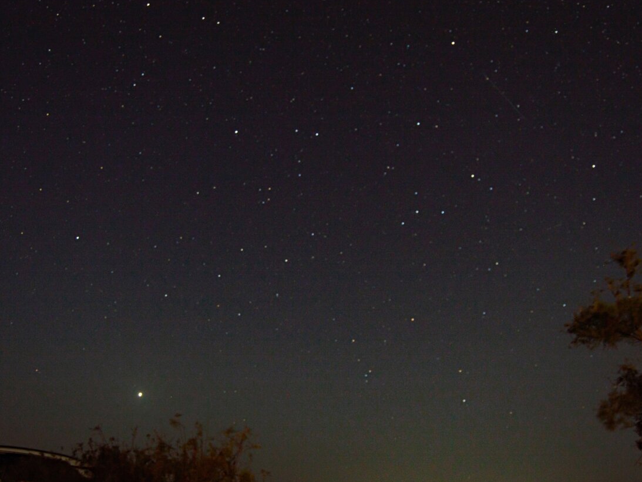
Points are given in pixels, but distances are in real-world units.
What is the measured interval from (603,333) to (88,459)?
9204mm

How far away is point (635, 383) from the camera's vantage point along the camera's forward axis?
13.4 m

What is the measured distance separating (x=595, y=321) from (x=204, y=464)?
8.07 m

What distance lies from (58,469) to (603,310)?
9527mm

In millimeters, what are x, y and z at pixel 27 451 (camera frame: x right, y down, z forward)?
(-4901, 3516, 12624)

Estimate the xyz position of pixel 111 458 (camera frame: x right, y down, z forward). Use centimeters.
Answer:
(-267, 277, 962)

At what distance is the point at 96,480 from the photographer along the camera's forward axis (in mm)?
9476

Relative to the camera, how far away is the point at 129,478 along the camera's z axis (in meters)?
9.48

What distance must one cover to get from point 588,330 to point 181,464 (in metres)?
8.26

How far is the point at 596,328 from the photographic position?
13.9 metres

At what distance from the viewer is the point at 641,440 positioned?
13392 millimetres

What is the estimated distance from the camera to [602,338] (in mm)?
13904

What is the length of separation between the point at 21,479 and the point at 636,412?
10242 mm

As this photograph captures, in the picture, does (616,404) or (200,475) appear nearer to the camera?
(200,475)

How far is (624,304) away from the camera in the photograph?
13441 mm

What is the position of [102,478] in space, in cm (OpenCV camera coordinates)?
(-274, 298, 946)

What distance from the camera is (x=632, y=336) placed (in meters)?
13.7

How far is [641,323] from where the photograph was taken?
528 inches

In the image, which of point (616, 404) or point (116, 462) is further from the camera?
point (616, 404)

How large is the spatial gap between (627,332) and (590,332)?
690 mm
